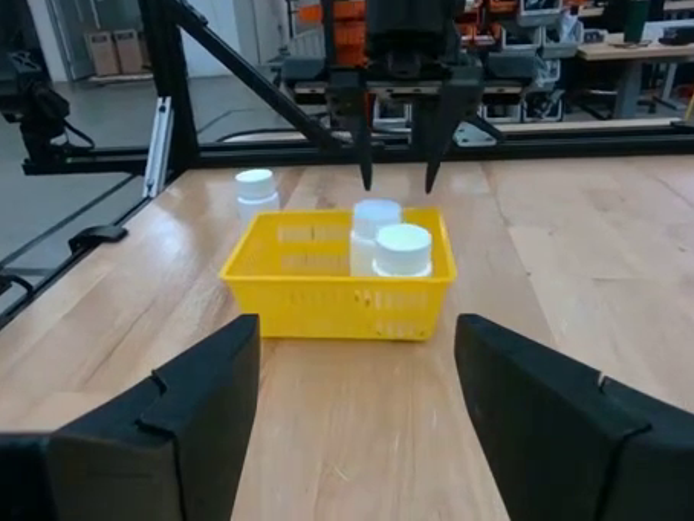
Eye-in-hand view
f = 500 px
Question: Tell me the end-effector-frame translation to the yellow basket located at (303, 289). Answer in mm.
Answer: left: 14 mm, down: 85 mm, forward: 201 mm

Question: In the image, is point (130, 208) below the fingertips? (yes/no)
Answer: no

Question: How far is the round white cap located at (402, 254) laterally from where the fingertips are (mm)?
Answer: right: 49 mm

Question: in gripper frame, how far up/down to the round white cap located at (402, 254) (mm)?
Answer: down: 60 mm

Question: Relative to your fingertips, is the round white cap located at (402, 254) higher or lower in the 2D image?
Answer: higher

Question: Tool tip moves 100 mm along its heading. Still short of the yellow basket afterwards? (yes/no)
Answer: yes

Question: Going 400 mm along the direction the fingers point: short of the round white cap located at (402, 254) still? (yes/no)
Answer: no

